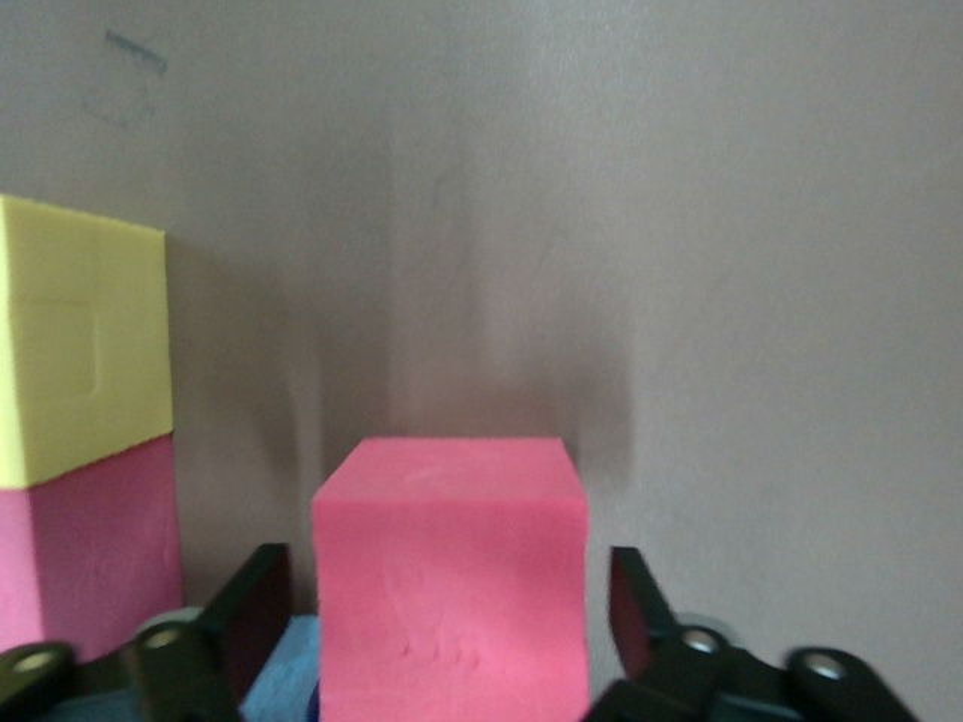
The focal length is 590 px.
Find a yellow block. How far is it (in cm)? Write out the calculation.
Location: (85, 361)
Edge pixels: (86, 214), (86, 464)
Span in the image = 464 - 214 = 250 px
Physical span ≈ 6.2 cm
Distance from the camera = focal length × physical span / span in the image = 590 × 6.2 / 250 = 14.6 cm
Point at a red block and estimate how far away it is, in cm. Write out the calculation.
Location: (449, 540)
Edge pixels: (319, 580), (583, 580)
Span in the image = 583 - 319 = 264 px
Physical span ≈ 5.6 cm
Distance from the camera = focal length × physical span / span in the image = 590 × 5.6 / 264 = 12.5 cm
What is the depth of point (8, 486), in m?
0.12
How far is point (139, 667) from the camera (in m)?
0.10
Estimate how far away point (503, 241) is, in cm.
17.6
